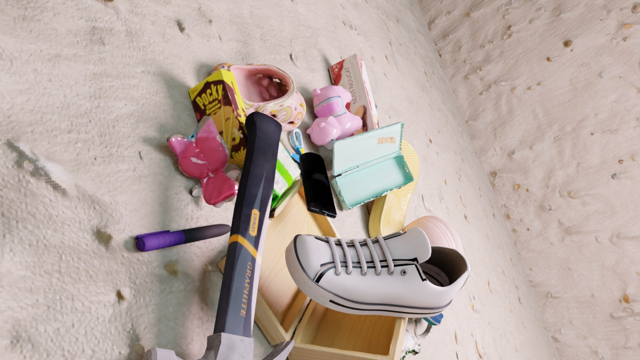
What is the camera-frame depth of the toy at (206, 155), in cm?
53.9
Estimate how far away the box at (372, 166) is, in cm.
87.9
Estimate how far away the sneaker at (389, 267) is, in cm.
54.5
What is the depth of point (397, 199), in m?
0.934
